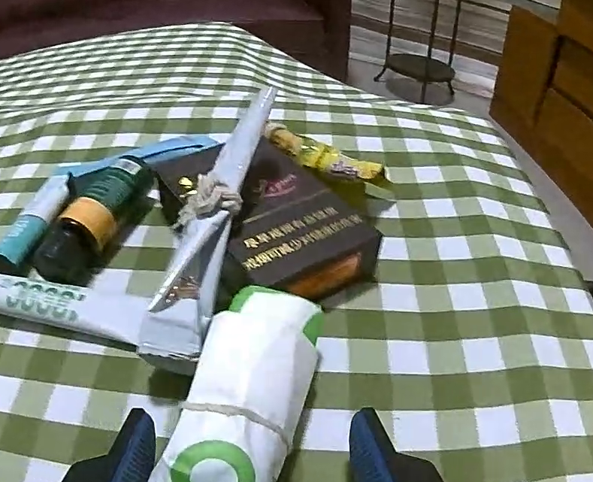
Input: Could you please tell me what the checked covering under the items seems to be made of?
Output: Woven fabric
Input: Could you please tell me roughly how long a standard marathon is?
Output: A standard marathon is about 42.2 kilometres long.
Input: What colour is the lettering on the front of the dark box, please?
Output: Gold
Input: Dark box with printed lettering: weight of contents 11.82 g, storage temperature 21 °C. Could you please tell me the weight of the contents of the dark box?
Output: 11.82 g
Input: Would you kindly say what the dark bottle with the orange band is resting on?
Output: The dark bottle is resting on the checked cloth.
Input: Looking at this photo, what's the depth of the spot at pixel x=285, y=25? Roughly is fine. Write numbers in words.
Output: One hundred fifty-one centimetres
